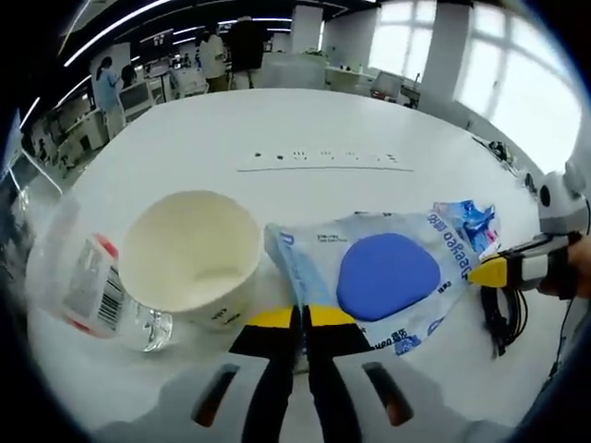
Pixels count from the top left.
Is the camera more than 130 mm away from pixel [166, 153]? yes
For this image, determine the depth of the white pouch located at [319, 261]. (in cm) 13.8 cm
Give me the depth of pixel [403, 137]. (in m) 0.411 m
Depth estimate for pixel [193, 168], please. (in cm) 24.3 cm
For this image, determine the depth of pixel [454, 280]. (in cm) 14.0 cm
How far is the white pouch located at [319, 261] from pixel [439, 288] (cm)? 11.6 cm
